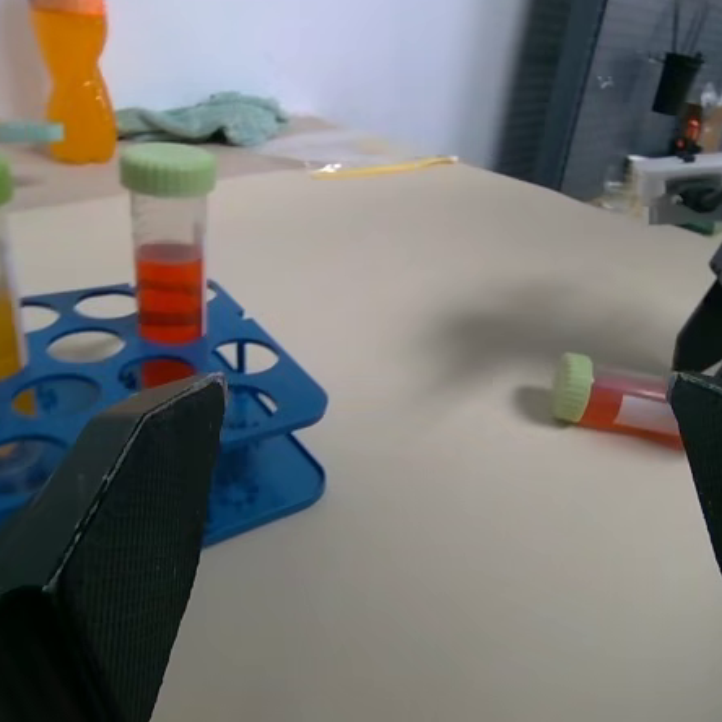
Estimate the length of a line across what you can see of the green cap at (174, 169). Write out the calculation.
Actual size ~ 3.2 cm
Edge pixels: (121, 169), (215, 169)
Size in the image = 215 - 121 = 94 px
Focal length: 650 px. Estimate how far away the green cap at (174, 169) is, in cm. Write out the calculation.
Depth = focal length * actual size / size in the image = 650 * 3.2 / 94 = 22.1 cm
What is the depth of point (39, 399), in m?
0.227
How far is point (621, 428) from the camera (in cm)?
31.4
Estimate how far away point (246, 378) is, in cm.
24.4
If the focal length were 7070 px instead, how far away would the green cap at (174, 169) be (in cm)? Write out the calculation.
Depth = focal length * actual size / size in the image = 7070 * 3.2 / 94 = 240.7 cm
